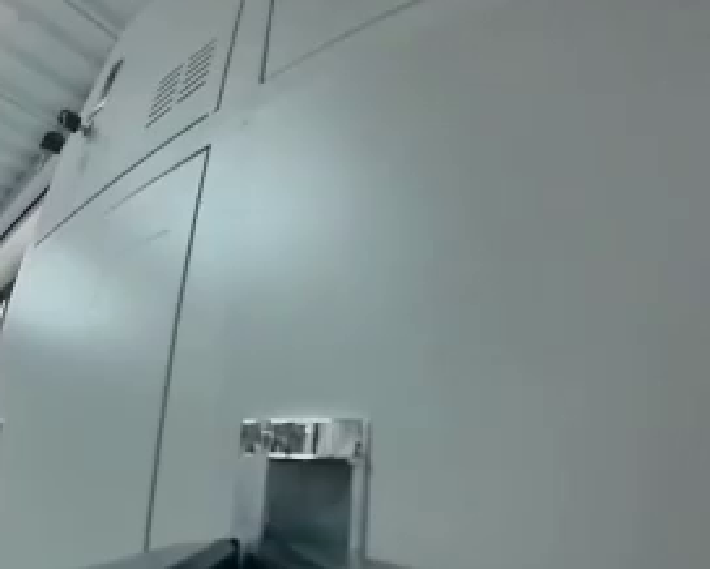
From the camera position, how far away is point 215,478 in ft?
0.362

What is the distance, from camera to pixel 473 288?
4.07 inches

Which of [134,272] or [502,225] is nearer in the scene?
[502,225]

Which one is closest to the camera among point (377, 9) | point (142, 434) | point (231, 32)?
point (142, 434)

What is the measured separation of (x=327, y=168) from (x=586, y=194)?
86mm

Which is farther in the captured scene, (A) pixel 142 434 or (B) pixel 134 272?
(B) pixel 134 272

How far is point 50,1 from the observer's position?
1.207 metres

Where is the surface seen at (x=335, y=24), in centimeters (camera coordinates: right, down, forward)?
(-0.5, -13.4, 19.1)

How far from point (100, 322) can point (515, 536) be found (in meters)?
0.207

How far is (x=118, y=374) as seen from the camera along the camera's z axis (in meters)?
0.156

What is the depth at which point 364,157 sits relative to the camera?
0.460 ft

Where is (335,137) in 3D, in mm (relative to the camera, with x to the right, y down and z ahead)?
(-6, -57, 153)

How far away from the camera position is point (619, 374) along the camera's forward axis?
80 millimetres

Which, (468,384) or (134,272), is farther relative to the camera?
(134,272)

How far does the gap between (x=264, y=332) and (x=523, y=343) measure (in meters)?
0.078

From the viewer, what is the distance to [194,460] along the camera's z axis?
0.117 metres

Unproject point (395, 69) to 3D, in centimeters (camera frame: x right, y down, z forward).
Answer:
(1.8, -8.5, 15.4)

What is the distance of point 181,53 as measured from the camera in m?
0.294

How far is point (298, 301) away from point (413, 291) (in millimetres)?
38

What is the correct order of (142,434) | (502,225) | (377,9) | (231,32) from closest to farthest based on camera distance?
(502,225), (142,434), (377,9), (231,32)

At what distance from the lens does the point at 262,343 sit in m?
0.126

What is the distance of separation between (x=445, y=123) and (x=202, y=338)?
0.374 ft

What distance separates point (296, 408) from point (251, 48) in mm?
222
